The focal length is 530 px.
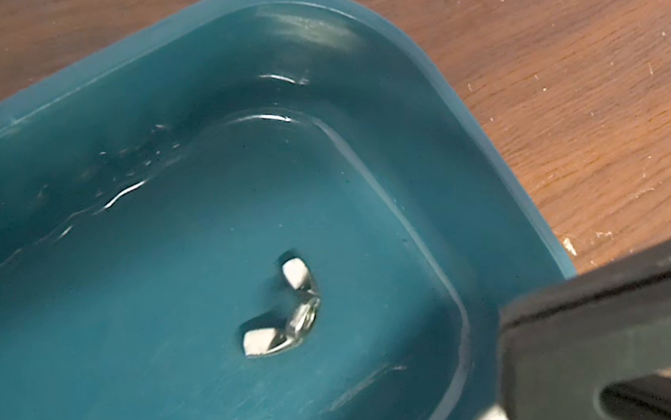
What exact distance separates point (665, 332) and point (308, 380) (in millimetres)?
147

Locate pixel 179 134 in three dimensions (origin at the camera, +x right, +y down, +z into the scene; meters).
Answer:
(-0.051, -0.024, 0.198)

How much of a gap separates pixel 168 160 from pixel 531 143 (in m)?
0.16

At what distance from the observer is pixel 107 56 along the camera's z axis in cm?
13.6

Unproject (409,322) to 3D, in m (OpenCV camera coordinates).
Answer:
(0.031, 0.042, 0.215)

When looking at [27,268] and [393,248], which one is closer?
[27,268]

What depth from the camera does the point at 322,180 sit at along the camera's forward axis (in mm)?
213

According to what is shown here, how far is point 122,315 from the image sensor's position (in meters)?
0.19

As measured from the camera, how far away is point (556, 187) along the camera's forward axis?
0.830ft

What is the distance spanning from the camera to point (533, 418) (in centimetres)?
8.2

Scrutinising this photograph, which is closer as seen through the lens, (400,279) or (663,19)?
(400,279)

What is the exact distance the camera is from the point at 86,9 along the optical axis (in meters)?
0.20

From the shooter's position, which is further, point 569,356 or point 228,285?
point 228,285

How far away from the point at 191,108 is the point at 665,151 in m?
0.26

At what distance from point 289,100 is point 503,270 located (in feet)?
0.33

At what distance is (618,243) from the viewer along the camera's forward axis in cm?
26.1

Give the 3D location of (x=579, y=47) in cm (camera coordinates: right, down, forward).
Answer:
(13.5, -8.4, 27.2)

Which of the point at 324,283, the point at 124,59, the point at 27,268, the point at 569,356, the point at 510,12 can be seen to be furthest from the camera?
the point at 510,12

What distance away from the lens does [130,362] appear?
188 millimetres

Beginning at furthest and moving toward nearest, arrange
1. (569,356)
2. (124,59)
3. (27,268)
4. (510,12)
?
(510,12)
(27,268)
(124,59)
(569,356)

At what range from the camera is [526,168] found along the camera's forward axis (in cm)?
24.9

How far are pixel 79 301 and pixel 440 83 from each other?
0.13m

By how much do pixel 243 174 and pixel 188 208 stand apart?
21mm
